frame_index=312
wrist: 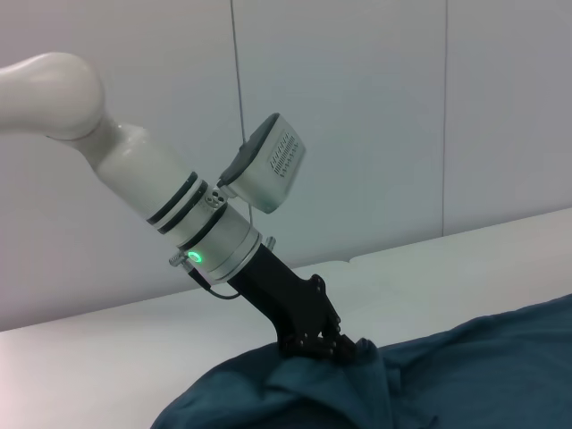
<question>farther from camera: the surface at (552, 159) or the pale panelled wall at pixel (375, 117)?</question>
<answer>The surface at (552, 159).</answer>
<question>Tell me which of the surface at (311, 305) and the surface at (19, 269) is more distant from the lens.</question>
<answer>The surface at (19, 269).</answer>
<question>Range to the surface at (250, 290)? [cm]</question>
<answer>About 48.3 cm.</answer>
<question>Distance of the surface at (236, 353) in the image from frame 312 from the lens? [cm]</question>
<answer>About 66.9 cm.</answer>
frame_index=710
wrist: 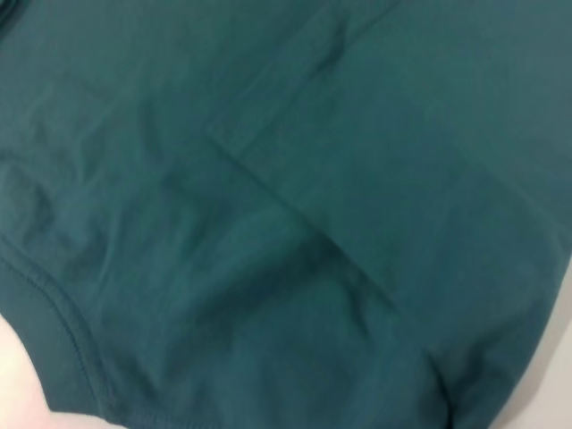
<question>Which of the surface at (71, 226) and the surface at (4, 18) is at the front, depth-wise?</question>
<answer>The surface at (71, 226).</answer>
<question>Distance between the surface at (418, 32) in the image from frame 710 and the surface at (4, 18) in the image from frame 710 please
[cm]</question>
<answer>About 22.5 cm.</answer>
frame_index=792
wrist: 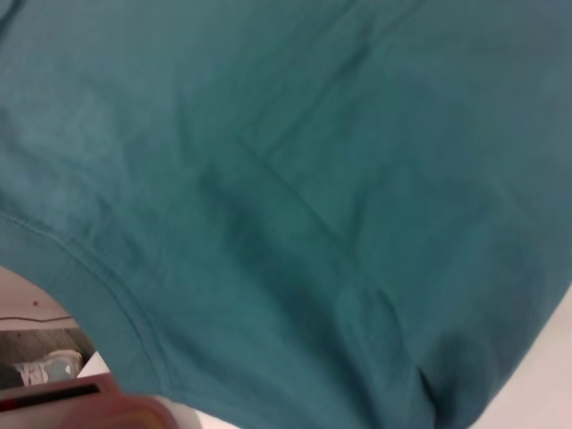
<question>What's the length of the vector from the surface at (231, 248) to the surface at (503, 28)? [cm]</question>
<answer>About 15.1 cm.</answer>
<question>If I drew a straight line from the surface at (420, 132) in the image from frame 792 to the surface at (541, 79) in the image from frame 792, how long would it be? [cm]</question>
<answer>About 5.1 cm.</answer>
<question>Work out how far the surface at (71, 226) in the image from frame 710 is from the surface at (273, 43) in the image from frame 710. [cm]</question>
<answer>About 12.9 cm.</answer>
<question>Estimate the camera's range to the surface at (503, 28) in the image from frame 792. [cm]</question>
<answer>About 22.9 cm.</answer>
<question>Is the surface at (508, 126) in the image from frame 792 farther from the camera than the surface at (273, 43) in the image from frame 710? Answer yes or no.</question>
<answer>No.</answer>
